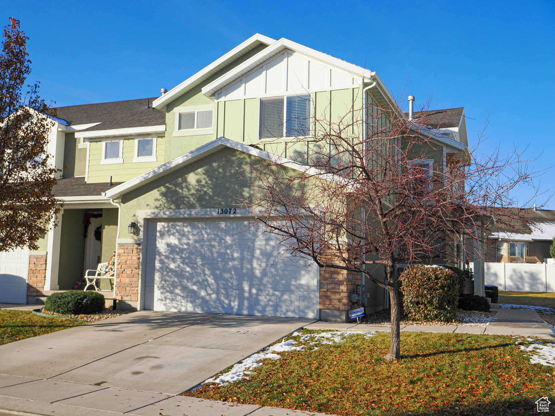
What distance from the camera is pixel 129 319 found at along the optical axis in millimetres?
12078

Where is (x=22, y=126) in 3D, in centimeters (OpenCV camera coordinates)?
(-570, -182, 1084)

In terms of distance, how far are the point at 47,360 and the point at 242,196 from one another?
5.79m

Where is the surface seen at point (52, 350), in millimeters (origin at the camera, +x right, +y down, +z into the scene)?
(-4378, 2787, 9438)

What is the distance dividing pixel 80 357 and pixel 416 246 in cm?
695

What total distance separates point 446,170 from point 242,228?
19.0ft

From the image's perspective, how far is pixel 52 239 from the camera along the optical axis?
53.2 ft

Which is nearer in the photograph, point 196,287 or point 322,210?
point 322,210

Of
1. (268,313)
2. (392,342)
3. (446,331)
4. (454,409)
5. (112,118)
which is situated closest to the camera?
(454,409)

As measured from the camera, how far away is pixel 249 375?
7.69m

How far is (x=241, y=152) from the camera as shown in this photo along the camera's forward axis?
41.3 feet

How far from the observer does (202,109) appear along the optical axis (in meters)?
17.0

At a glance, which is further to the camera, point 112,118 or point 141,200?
point 112,118

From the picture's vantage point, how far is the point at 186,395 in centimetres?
705

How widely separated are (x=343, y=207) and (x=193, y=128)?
10.0 meters

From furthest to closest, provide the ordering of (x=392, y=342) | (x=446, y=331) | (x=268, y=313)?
(x=268, y=313)
(x=446, y=331)
(x=392, y=342)

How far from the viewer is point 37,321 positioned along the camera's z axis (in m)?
11.9

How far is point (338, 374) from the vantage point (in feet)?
24.5

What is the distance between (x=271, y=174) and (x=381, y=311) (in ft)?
19.0

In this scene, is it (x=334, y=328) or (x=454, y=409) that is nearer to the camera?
(x=454, y=409)

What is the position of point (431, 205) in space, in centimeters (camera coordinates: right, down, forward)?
(242, -4, 762)

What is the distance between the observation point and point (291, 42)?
1509 cm

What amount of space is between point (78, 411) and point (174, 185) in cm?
773
